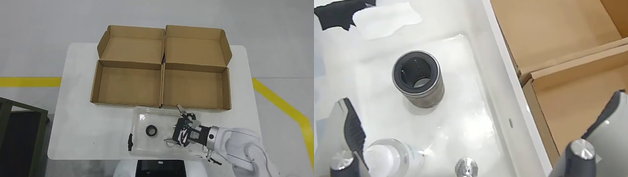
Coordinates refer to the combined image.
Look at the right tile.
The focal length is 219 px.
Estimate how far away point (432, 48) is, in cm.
31.4
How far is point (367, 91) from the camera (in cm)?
29.5
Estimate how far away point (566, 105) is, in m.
0.291
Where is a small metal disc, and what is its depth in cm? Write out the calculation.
Position in the image: (466, 169)
Endpoints: (455, 170), (478, 170)
Size in pixels = 478 - 455 = 23 px
True size: about 2.8 cm
Depth = focal length * true size / size in pixels = 219 * 2.8 / 23 = 26.7 cm
